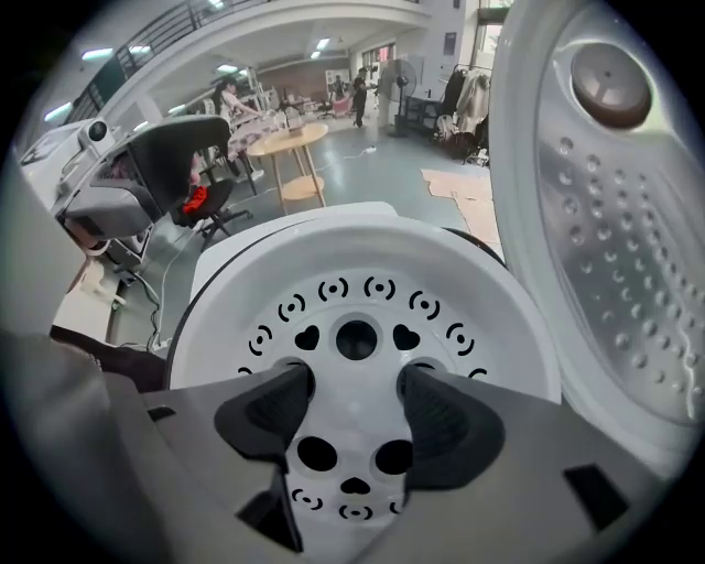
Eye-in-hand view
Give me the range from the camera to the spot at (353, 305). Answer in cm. 10.3 centimetres
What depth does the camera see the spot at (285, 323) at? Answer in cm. 10.1 centimetres
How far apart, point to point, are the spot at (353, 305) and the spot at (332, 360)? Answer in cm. 3.6 centimetres
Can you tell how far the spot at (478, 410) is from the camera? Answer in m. 0.041 metres
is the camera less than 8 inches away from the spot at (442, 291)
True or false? true
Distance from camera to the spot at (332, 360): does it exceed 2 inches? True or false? true
